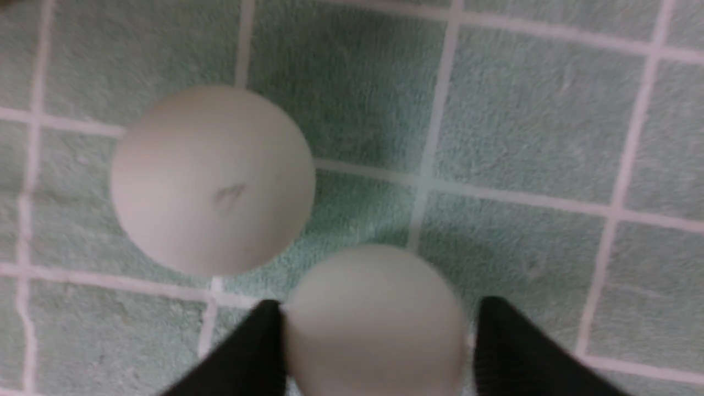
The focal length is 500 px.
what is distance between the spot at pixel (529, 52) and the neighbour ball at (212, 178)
8.0 centimeters.

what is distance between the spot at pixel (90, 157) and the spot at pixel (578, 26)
12.3 centimeters.

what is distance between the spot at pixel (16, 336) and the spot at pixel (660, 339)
17.3 centimeters.

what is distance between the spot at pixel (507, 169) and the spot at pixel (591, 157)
2.1 centimeters.

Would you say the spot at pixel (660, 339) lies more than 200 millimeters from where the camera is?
No.

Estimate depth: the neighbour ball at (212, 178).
8.8 centimeters.

